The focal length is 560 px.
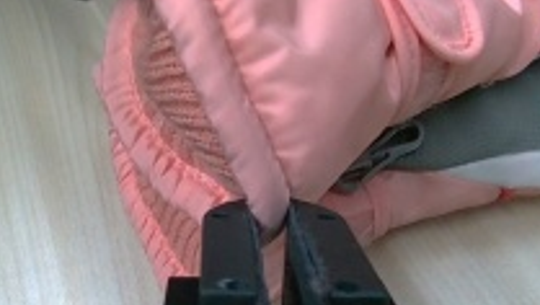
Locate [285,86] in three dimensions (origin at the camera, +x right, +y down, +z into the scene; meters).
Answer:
(0.002, -0.011, 0.094)

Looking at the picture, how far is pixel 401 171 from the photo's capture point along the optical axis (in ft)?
0.47

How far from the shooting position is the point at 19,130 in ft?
0.75

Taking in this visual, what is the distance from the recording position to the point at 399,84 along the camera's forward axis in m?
0.11

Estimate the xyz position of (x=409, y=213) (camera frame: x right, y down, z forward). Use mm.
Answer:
(34, 15, 143)

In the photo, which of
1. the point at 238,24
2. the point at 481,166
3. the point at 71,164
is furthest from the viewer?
the point at 71,164

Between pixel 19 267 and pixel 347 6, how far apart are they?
151 mm

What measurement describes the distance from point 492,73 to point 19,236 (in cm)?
16.3

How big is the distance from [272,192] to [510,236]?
112 mm

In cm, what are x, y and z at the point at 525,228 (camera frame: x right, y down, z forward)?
(7.9, 2.4, 18.1)

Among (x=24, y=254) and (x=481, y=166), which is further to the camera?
(x=24, y=254)

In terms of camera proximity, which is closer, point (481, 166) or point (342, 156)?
point (342, 156)

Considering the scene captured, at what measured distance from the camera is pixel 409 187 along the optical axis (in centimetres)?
14.1

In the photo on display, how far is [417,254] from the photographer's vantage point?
179 millimetres

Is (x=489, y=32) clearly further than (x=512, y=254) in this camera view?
No

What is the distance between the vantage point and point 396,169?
14.3 centimetres

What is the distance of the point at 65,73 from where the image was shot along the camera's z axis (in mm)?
245

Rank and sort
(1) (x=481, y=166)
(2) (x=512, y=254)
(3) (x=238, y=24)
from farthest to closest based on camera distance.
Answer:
(2) (x=512, y=254) → (1) (x=481, y=166) → (3) (x=238, y=24)

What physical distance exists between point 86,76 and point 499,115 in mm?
168

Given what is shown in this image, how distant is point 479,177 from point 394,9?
0.06m

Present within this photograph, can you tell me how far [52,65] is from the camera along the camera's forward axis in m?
0.25

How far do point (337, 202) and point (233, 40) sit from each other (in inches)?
2.41

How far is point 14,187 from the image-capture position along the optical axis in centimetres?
21.1
